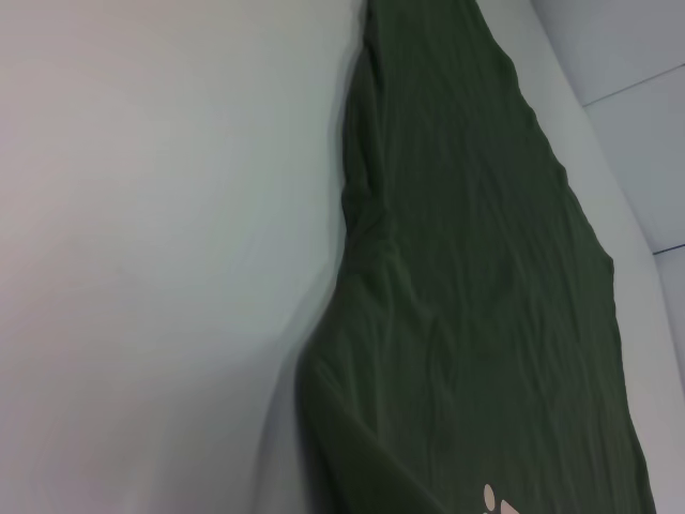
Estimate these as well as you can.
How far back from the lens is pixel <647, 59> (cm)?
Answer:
96.4 cm.
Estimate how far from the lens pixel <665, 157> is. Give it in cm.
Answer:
108.8 cm.
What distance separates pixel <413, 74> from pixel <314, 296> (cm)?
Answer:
22.7 cm.
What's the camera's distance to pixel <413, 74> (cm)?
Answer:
43.7 cm.
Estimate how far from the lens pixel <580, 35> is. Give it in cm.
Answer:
95.2 cm.
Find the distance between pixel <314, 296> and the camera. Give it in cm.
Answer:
26.9 cm.
